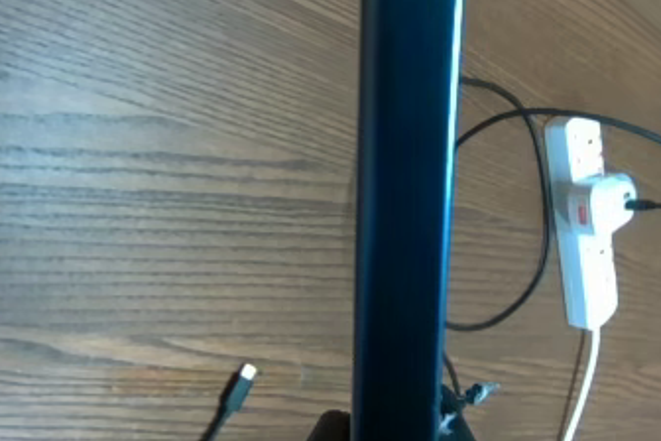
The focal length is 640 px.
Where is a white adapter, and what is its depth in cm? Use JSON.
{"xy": [593, 193], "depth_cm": 55.0}
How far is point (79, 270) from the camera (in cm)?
32.5
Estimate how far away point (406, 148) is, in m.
0.07
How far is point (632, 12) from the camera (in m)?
0.68
